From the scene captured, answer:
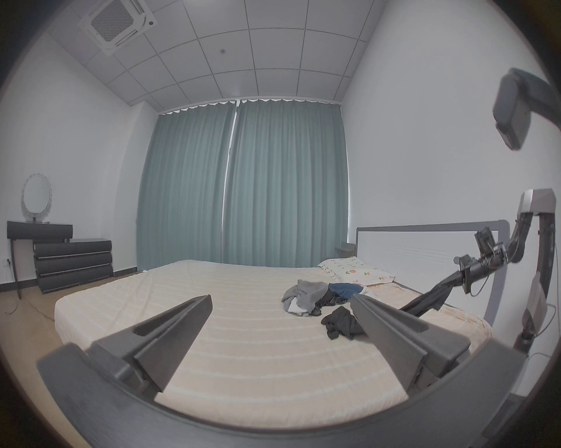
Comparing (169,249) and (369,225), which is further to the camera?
(169,249)

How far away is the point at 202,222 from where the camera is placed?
195.8 centimetres

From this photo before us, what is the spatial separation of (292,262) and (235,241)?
805 millimetres

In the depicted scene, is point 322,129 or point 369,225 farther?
point 322,129

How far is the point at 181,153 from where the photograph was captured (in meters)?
2.01

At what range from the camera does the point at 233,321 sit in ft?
1.85

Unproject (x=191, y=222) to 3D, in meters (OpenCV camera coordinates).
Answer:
(-1.248, -0.014, 1.957)

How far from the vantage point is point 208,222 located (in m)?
1.96

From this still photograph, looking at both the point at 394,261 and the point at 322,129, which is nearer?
the point at 394,261

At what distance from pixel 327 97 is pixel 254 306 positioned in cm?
290.4

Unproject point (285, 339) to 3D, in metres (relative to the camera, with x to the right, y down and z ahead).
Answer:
(0.020, 0.432, 0.476)

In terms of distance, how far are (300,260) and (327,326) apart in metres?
1.42

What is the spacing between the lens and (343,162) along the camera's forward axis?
2008 mm

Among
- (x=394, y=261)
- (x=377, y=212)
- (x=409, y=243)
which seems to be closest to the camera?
(x=409, y=243)

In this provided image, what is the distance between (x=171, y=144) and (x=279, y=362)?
302.8 cm

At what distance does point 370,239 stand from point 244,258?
1507mm

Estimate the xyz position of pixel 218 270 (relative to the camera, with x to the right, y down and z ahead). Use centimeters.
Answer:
(-57.5, 44.3, 132.4)

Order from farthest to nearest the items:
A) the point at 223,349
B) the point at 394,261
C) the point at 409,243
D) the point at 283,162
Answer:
the point at 283,162 → the point at 394,261 → the point at 409,243 → the point at 223,349

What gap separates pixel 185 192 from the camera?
6.493 ft

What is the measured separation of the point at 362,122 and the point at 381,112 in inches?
16.33

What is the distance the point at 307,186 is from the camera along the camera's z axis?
1.99 meters

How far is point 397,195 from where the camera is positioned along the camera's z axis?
101.0 cm

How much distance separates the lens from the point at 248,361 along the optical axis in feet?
1.17
